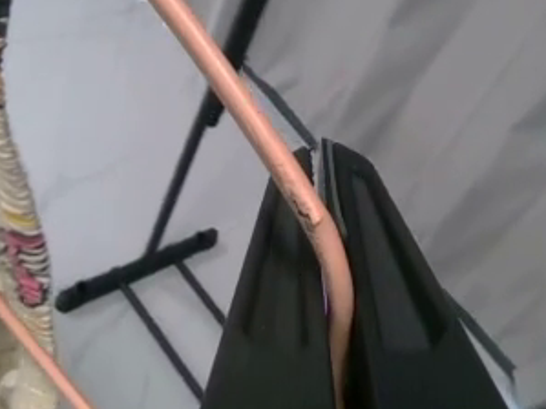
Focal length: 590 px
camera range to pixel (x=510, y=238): 1.42 metres
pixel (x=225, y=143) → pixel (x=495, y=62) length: 0.74 metres
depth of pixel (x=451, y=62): 1.42 metres
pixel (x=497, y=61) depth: 1.34 metres
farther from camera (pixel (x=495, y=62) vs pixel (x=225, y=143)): Pixel (x=225, y=143)
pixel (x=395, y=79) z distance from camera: 1.52 metres
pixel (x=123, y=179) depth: 1.44 metres
